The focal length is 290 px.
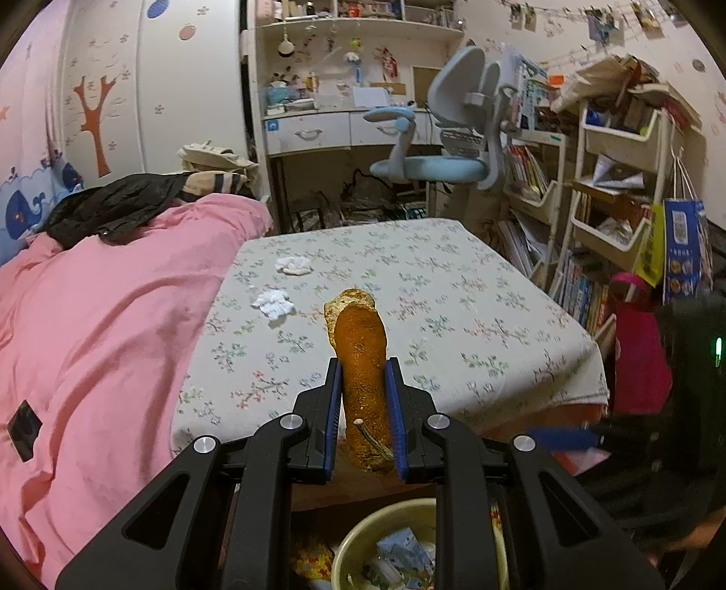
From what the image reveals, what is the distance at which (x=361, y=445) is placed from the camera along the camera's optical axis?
0.331 feet

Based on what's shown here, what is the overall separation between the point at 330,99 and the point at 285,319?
131.4 centimetres

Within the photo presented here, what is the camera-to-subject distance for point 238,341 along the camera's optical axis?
0.32 m

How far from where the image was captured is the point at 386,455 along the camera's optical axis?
0.10 meters

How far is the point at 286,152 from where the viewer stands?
124.5 cm

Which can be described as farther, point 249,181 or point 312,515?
point 249,181

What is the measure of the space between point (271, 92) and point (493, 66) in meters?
1.16

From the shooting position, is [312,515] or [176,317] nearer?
[176,317]

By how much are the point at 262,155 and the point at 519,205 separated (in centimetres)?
116.6

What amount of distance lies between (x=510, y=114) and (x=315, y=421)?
121.6 centimetres

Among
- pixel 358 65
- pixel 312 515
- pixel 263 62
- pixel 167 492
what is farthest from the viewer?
pixel 358 65

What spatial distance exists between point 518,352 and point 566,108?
2.858 ft

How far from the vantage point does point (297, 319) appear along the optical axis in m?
0.36

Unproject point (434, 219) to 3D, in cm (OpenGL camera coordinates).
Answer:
(17.6, 18.5, -66.8)

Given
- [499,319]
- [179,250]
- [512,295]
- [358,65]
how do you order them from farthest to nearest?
[358,65] → [179,250] → [512,295] → [499,319]

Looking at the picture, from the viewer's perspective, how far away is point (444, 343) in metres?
0.31

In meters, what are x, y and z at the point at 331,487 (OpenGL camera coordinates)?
(-0.044, -0.274, -0.336)

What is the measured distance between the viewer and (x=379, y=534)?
0.31 metres

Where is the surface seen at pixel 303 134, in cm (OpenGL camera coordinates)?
(-28.5, 77.9, -120.6)

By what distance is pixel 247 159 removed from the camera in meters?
1.17

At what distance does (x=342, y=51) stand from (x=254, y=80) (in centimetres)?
79.3

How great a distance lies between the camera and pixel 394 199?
1.79 meters

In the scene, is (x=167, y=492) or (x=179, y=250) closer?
(x=167, y=492)
